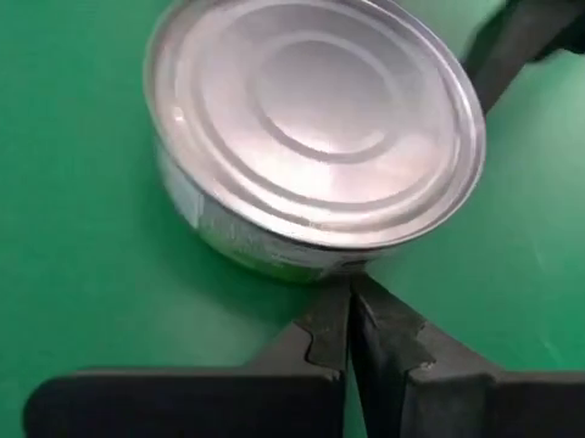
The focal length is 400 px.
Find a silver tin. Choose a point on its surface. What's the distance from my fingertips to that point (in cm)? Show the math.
Where the fingertips would meet: pixel (350, 291), depth ≈ 11.0 cm
Silver tin: pixel (315, 107), depth ≈ 9.5 cm
Ahead = object depth - fingertip depth = 9.5 - 11.0 = -1.5 cm
Right of the fingertips ≈ -1.0 cm
Down from the fingertips ≈ -4.7 cm
Total distance = sqrt(ahead^2 + right^2 + down^2) = sqrt((-1.5)^2 + (-1.0)^2 + (-4.7)^2) = 5.0 cm
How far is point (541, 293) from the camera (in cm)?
13.4
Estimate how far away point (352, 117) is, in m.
0.10
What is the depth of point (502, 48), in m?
0.14
